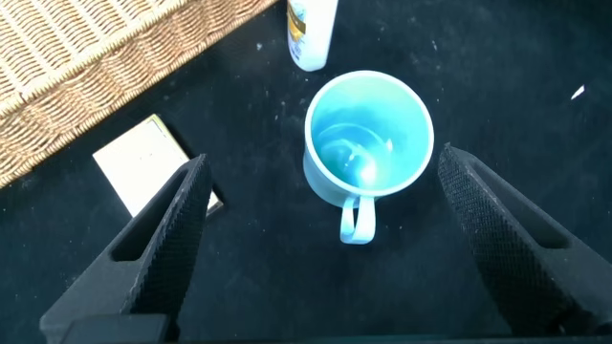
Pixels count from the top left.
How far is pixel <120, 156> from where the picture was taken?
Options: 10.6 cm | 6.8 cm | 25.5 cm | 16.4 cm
25.5 cm
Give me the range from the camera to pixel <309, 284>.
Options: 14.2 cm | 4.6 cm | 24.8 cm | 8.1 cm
24.8 cm
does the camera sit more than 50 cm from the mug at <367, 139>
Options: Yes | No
No
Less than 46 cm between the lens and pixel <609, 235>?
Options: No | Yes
Yes
